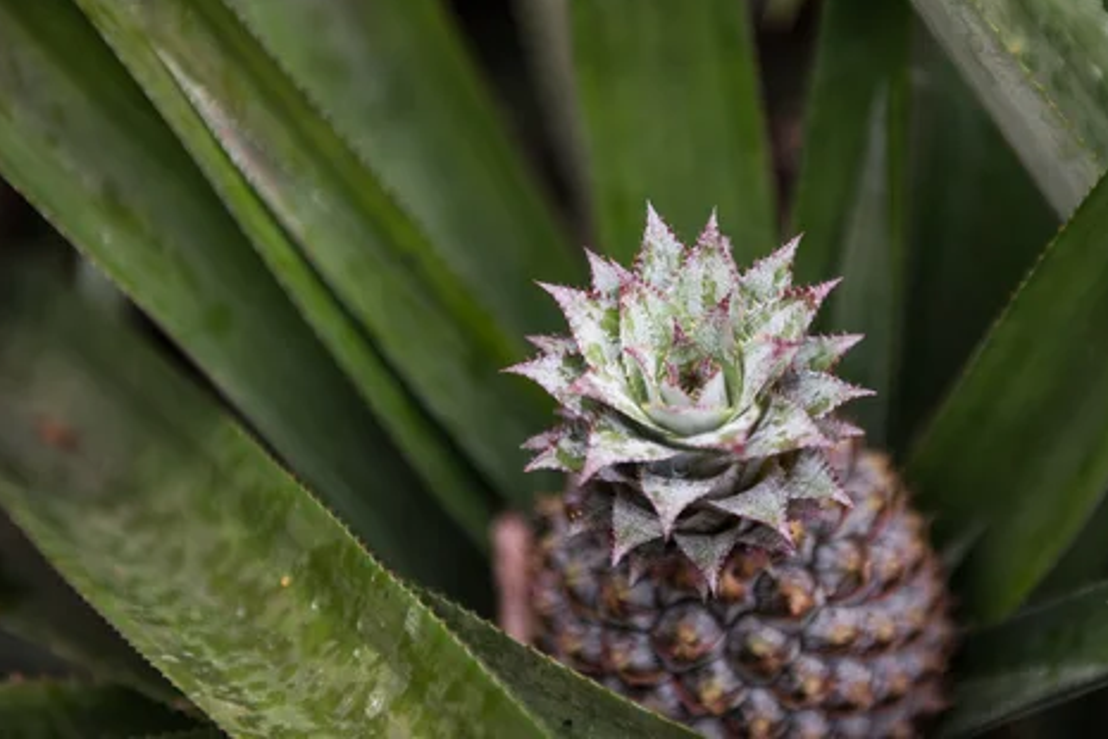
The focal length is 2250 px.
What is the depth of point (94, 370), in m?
0.409
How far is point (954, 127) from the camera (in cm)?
63.7
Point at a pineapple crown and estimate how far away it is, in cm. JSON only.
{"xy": [692, 401], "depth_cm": 51.9}
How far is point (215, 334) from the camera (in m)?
0.559
